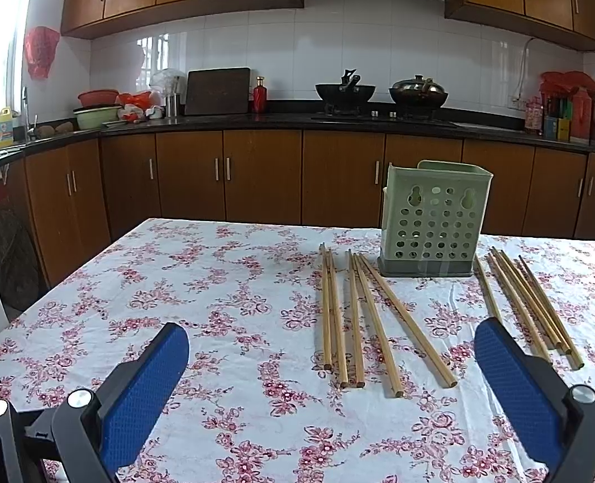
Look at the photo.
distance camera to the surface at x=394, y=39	1794 mm
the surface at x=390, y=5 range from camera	1712 mm
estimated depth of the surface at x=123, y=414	73 mm
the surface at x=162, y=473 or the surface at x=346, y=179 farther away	The surface at x=346, y=179
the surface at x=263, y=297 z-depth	393 mm
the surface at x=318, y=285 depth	419 mm
